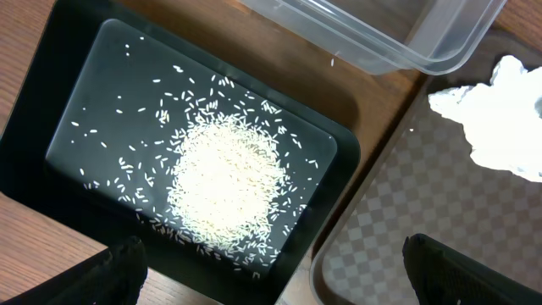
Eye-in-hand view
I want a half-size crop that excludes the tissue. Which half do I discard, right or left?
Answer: Right
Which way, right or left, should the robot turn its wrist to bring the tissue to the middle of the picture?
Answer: Right
